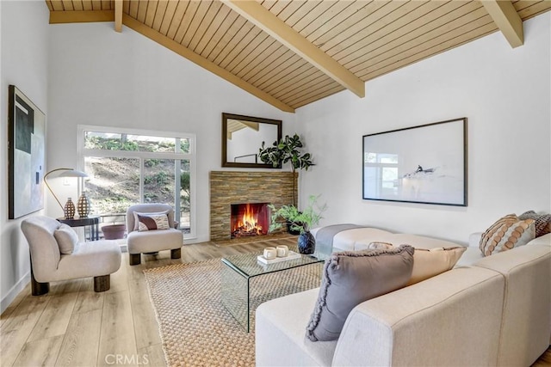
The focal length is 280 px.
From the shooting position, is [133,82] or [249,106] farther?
[249,106]

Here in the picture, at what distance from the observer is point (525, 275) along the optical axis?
1.58m

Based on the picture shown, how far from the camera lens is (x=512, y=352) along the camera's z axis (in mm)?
1565

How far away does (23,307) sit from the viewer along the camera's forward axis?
2.60 meters

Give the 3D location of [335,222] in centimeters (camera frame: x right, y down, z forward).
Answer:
(116, 75, 540)

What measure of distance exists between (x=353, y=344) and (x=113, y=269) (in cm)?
284

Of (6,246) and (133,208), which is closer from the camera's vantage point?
(6,246)

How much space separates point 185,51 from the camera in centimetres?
521

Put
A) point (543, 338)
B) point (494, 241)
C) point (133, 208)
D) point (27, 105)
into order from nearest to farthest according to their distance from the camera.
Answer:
point (543, 338) → point (494, 241) → point (27, 105) → point (133, 208)

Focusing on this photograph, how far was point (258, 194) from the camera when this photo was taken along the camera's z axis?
5.95 metres

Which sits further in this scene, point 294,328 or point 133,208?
point 133,208

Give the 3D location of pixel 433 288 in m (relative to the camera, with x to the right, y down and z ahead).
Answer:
(0.69, 0.46, 1.22)

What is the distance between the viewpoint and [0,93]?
2.51 metres

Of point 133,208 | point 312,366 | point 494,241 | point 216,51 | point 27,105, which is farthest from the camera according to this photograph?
point 216,51

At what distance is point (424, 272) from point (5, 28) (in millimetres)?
3934

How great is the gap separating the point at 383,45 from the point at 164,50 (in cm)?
375

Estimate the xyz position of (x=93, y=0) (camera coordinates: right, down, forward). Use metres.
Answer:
(-2.78, -2.80, 4.26)

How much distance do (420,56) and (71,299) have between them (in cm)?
508

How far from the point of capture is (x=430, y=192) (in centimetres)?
383

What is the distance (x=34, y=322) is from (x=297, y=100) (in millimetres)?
5317

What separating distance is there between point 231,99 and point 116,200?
2.85 m

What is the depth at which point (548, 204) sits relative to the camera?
111 inches

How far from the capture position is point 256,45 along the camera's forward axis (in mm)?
4609
